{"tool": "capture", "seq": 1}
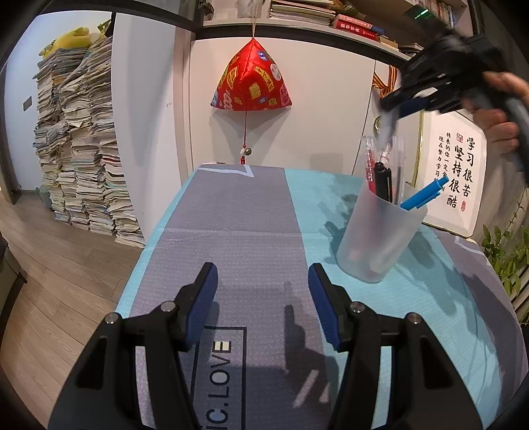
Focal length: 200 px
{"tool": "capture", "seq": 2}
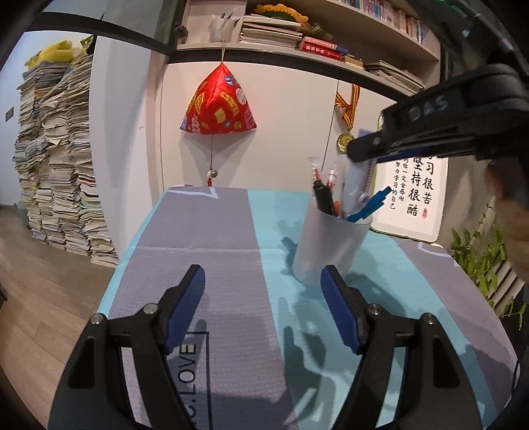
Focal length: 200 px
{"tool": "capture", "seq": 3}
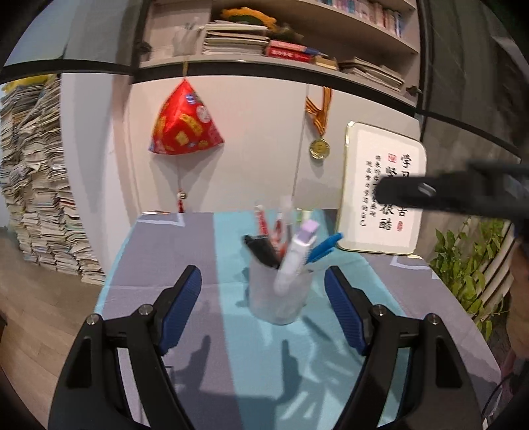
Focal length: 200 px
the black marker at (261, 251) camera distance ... 16.9 cm
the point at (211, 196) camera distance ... 62.6 cm
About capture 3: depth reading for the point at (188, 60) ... 40.9 cm
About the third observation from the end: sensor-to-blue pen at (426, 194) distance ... 13.9 cm
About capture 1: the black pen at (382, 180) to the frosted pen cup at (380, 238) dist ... 5.5 cm
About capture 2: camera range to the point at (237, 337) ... 15.7 cm
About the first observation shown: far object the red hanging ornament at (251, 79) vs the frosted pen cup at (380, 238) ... the red hanging ornament
